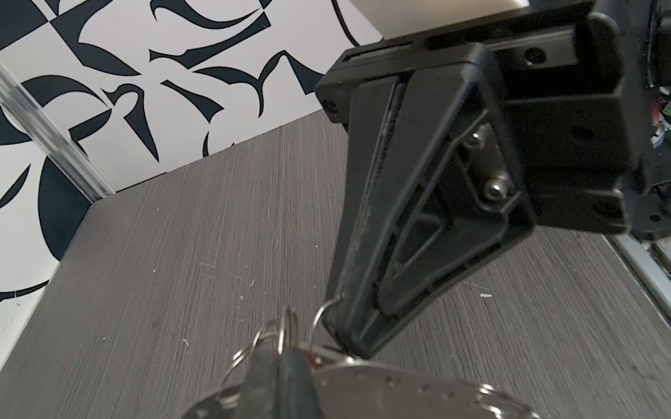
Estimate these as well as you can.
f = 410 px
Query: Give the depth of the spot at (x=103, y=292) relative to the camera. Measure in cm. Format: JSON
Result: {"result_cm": 55.8}
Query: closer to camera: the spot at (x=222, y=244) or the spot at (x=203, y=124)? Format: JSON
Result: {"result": "spot at (x=222, y=244)"}
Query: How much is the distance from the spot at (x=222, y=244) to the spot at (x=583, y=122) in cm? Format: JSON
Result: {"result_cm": 46.1}
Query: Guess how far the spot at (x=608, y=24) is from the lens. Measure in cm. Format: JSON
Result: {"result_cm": 11.3}
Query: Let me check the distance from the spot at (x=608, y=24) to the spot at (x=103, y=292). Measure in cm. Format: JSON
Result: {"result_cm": 61.8}
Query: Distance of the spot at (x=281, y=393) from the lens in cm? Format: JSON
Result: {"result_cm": 8.6}
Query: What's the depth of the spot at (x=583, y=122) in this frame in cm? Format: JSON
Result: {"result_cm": 13.0}
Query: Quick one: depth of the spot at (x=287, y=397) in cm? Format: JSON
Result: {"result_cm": 8.4}
